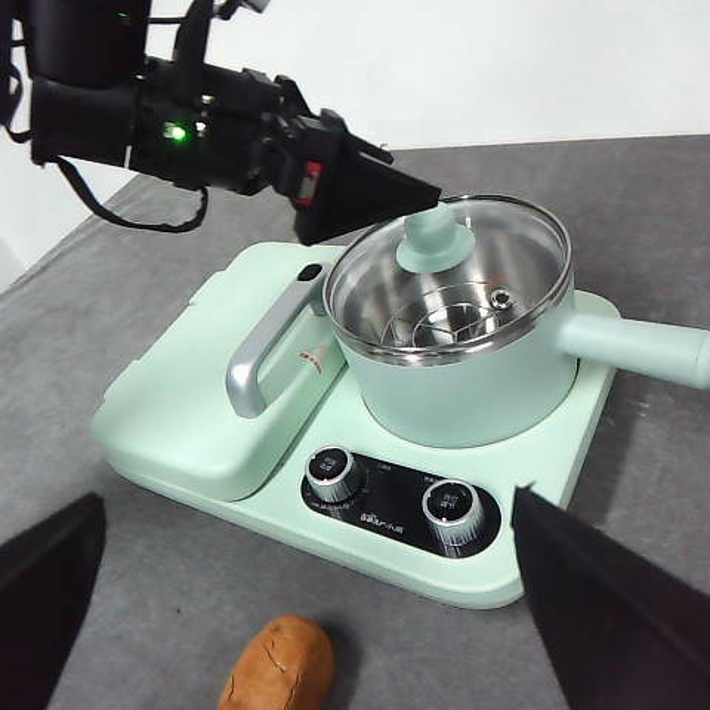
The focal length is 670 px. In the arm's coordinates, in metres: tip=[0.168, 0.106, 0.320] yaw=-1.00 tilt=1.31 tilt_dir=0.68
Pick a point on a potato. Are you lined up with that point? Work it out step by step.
Potato: pixel (278, 667)
Spot straight below the gripper: below the image
Offset right in the image ≈ -0.111 m
Offset up in the image ≈ 0.112 m
Image right, in the arm's axes = (cos(yaw), sin(yaw)) = (cos(-1.00), sin(-1.00)) = (0.540, -0.841)
Image up, in the arm's axes = (-sin(yaw), cos(yaw)) = (0.841, 0.540)
Move = offset right * image right + offset up * image up = -0.111 * (0.540, -0.841) + 0.112 * (0.841, 0.540) = (0.034, 0.154) m
New position = tip + move = (0.168, 0.106) + (0.034, 0.154) = (0.202, 0.260) m
Distance to move = sqrt(0.034^2 + 0.154^2) = 0.158 m
Lined up (within 0.02 m)? 0.158 >= 0.02, so no
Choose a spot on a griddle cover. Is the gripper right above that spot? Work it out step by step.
Griddle cover: pixel (200, 407)
Spot straight below the gripper: below the image
Offset right in the image ≈ -0.160 m
Offset up in the image ≈ 0.291 m
Image right, in the arm's axes = (cos(yaw), sin(yaw)) = (cos(-1.00), sin(-1.00)) = (0.540, -0.841)
Image up, in the arm's axes = (-sin(yaw), cos(yaw)) = (0.841, 0.540)
Move = offset right * image right + offset up * image up = -0.160 * (0.540, -0.841) + 0.291 * (0.841, 0.540) = (0.158, 0.292) m
New position = tip + move = (0.168, 0.106) + (0.158, 0.292) = (0.326, 0.398) m
Distance to move = sqrt(0.158^2 + 0.292^2) = 0.332 m
Lined up (within 0.02 m)? 0.332 >= 0.02, so no
